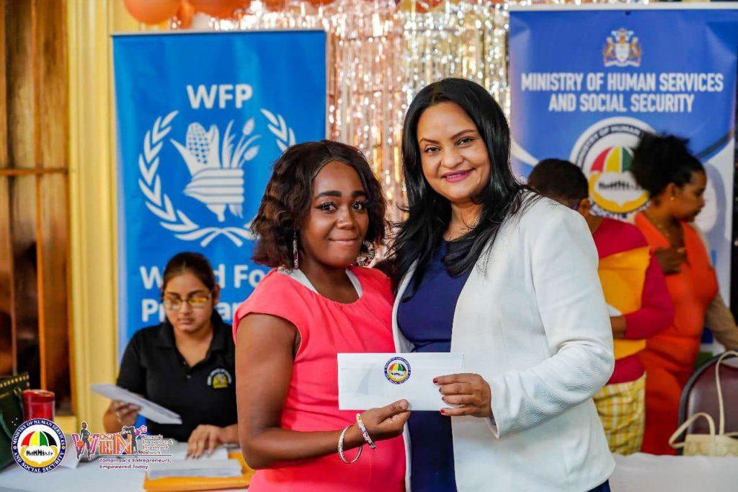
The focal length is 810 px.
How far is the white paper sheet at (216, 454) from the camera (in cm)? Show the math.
Edge pixels: (170, 451), (227, 451)
Real size: about 18.9 cm
Size in the image = 227 - 170 = 57 px
Distance from the camera = focal length * real size / size in the image = 810 * 18.9 / 57 = 268.6 cm
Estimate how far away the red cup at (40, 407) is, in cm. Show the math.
Edge pixels: (23, 405), (55, 405)
Real size: about 10.9 cm
Size in the image = 55 - 23 = 32 px
Distance from the camera = focal length * real size / size in the image = 810 * 10.9 / 32 = 275.9 cm
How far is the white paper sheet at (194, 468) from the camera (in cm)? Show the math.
Edge pixels: (147, 472), (241, 467)
Real size: about 27.8 cm
Size in the image = sqrt((241 - 147)^2 + (472 - 467)^2) = 94 px
Distance from the camera = focal length * real size / size in the image = 810 * 27.8 / 94 = 239.6 cm
